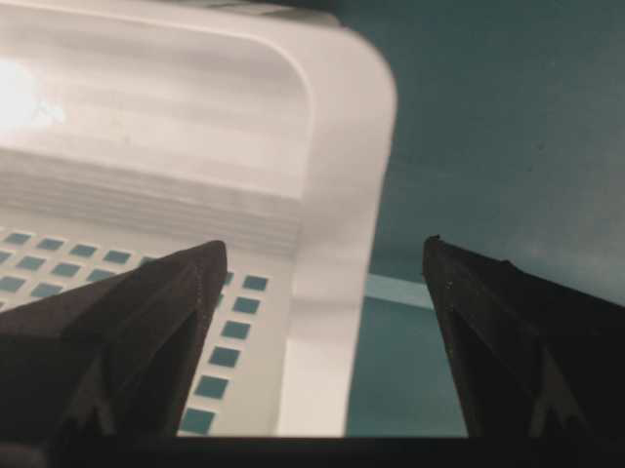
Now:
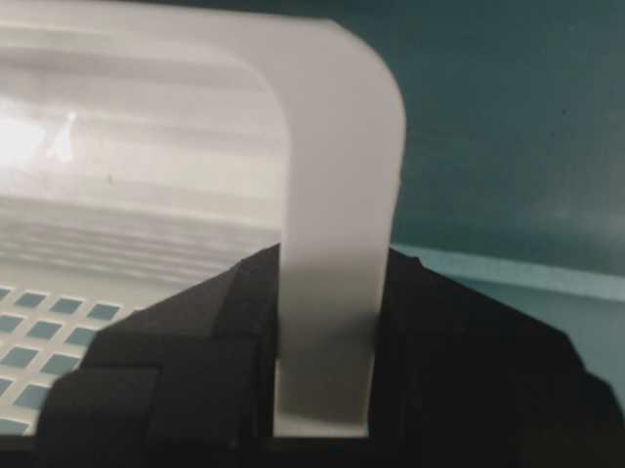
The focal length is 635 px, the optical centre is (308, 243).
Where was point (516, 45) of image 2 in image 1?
[480, 77]
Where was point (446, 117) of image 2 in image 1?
[406, 146]
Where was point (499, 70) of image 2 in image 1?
[462, 102]
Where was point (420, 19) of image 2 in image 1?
[383, 44]
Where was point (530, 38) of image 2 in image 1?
[495, 71]
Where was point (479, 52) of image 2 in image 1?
[442, 82]
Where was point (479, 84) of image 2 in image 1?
[441, 114]
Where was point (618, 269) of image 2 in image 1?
hidden
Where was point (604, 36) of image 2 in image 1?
[569, 74]
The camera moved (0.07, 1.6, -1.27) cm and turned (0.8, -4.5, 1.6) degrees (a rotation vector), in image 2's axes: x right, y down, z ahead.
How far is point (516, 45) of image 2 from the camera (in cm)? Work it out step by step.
In image 1: (480, 77)
Lens distortion: small
Without the rotation = (480, 77) rotated by (-0.8, 4.5, -1.6) degrees = (529, 77)
Disparity in y = 77 − 45 = 32 px
Pixels from centre = 77 − 243 = -166 px
Depth = (focal length × move down − pixels from centre × move ahead) / disparity = (635 × 1.6 − (-166) × (-1.27)) / 32 = (1016 − 210.82) / 32 = 805.18 / 32 = 25.2 cm
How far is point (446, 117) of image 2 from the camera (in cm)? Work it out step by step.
In image 1: (406, 146)
Lens distortion: small
Without the rotation = (406, 146) rotated by (-0.8, 4.5, -1.6) degrees = (455, 150)
Disparity in y = 150 − 117 = 33 px
Pixels from centre = 150 − 243 = -93 px
Depth = (focal length × move down − pixels from centre × move ahead) / disparity = (635 × 1.6 − (-93) × (-1.27)) / 33 = (1016 − 118.11) / 33 = 897.89 / 33 = 27.2 cm
